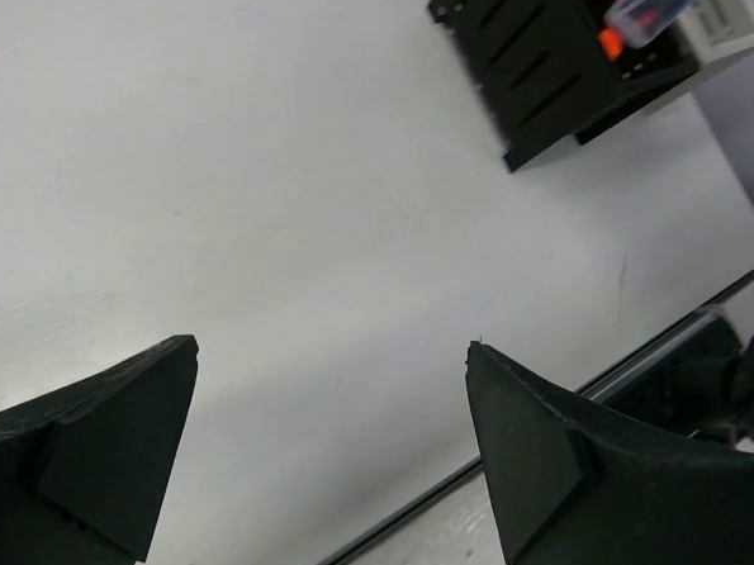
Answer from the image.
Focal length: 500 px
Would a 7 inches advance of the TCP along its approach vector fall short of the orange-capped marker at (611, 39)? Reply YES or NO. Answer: YES
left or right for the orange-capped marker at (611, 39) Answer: right
